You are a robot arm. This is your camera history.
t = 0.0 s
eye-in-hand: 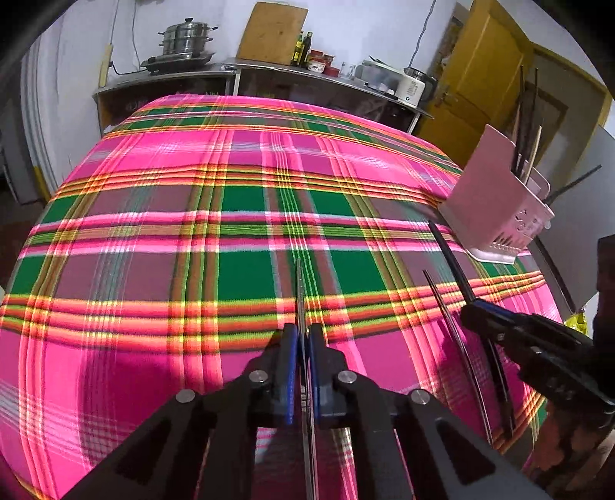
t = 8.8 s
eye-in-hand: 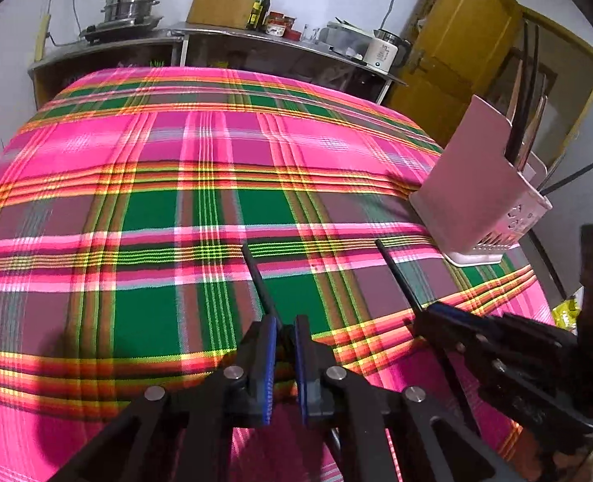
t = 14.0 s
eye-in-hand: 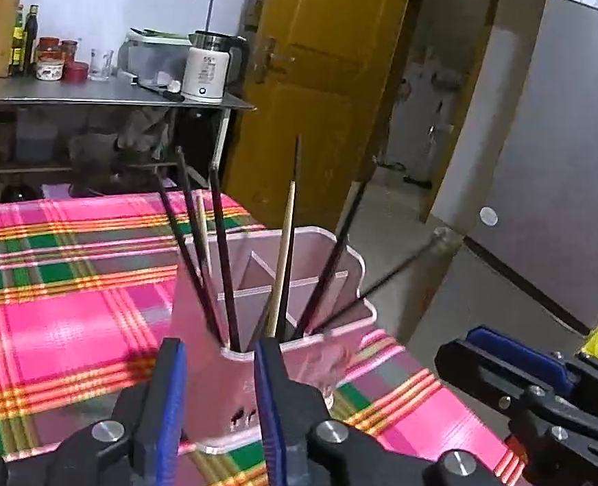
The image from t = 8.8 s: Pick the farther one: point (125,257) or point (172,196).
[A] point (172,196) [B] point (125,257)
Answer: A
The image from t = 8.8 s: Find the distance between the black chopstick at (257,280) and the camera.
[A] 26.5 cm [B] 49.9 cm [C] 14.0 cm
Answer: C
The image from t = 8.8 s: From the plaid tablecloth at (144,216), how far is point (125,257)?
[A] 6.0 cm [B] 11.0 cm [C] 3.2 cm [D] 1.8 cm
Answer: C
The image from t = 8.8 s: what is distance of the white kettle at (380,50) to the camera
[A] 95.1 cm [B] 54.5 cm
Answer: A
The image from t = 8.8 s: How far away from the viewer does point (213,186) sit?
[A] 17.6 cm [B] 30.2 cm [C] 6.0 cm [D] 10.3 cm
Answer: A
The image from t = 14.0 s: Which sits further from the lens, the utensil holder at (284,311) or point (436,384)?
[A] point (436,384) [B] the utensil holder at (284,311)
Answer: A
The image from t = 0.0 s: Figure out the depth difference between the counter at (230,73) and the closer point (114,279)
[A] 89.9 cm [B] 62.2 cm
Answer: B
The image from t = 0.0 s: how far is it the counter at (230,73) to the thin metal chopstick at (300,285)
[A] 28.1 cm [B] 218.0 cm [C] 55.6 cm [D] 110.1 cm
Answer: D
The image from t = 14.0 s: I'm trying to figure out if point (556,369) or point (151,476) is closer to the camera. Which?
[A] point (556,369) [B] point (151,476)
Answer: B
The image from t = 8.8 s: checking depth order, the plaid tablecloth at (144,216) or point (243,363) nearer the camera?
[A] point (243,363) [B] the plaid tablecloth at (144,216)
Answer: A
